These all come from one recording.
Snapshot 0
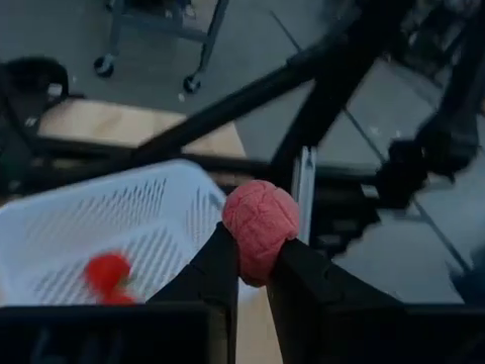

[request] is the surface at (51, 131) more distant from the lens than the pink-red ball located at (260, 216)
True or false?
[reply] true
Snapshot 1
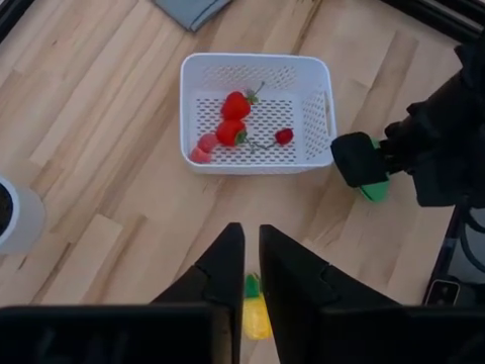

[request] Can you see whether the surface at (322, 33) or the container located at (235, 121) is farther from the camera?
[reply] the surface at (322, 33)
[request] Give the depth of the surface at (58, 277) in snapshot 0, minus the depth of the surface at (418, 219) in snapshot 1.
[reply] -20.8 centimeters
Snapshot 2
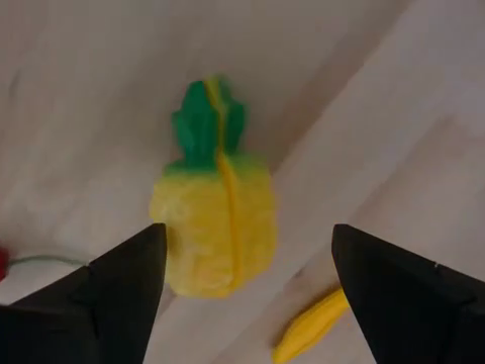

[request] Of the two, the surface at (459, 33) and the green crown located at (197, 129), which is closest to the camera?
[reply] the green crown located at (197, 129)
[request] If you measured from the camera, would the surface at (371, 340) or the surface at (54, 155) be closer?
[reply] the surface at (371, 340)
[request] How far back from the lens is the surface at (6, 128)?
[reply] 12.4 centimeters
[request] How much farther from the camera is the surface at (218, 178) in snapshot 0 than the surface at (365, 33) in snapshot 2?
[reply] 34.9 centimeters
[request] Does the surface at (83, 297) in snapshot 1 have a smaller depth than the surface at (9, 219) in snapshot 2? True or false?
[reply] false
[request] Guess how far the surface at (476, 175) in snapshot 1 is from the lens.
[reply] 30.9 centimeters
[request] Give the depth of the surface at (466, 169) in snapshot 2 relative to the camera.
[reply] 16.4 centimeters
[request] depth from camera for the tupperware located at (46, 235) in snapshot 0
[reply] 27.0 centimeters
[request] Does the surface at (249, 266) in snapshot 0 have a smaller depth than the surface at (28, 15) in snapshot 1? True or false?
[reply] true
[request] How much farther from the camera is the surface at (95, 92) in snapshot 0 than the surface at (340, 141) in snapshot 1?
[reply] 112.5 centimeters
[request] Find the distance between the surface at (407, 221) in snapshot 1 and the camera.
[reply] 51.2 centimeters
